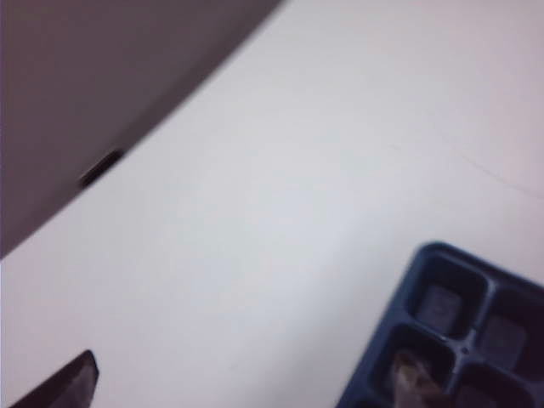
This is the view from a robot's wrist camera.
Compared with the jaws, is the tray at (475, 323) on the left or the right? right
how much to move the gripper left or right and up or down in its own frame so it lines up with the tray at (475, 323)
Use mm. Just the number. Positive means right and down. 92, 45
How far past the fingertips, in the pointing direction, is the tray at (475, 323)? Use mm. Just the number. 56
